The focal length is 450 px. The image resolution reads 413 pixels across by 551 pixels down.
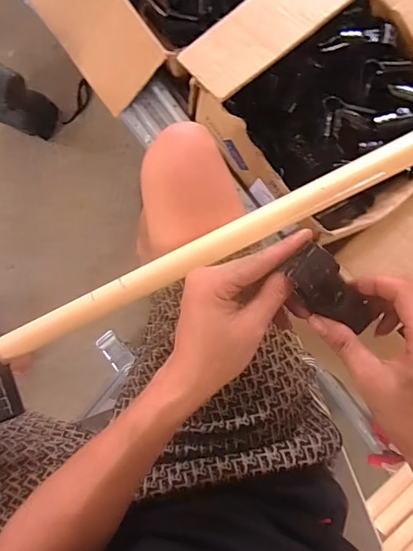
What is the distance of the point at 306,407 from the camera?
504 mm

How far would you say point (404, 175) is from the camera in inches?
28.60

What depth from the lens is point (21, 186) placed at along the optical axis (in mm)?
939

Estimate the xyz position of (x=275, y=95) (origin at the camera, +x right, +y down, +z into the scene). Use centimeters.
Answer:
(10.8, -28.4, 73.3)

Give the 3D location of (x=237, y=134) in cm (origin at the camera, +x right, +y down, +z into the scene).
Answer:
(4.5, -20.9, 68.7)

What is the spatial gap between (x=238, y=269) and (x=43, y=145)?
2.460 ft

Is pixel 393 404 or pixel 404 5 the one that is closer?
pixel 393 404

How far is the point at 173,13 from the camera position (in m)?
0.784

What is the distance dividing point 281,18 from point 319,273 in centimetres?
48.9

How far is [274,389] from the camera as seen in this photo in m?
0.460

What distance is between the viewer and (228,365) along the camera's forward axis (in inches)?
13.13

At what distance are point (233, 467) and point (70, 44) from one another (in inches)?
27.75

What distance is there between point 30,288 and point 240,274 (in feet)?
2.552

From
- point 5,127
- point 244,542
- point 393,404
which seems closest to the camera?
point 393,404

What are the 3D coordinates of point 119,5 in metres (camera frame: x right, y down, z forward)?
(-0.136, -0.415, 0.705)

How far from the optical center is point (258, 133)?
0.750 m

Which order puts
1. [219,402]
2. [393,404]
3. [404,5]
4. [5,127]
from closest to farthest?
[393,404], [219,402], [404,5], [5,127]

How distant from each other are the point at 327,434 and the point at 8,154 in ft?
2.689

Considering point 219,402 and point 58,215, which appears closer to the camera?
point 219,402

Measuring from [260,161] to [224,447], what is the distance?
42.9cm

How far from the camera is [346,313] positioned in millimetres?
353

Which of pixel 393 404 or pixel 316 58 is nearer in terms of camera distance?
pixel 393 404

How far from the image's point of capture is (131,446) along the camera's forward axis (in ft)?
1.125
